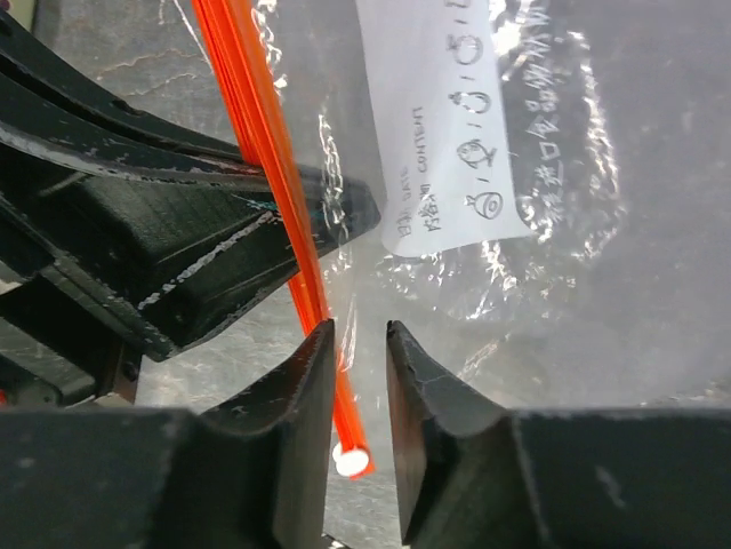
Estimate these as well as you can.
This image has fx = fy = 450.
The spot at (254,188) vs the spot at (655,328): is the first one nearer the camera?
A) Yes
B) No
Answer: A
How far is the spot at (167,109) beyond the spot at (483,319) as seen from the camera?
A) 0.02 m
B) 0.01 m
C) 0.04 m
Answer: C
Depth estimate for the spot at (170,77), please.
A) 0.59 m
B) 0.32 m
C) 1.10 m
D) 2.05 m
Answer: B
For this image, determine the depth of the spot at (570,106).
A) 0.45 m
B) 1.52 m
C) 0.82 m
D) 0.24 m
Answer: D
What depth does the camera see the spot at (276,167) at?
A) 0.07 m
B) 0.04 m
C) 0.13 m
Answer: C
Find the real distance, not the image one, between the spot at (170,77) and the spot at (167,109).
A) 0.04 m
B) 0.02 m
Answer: B
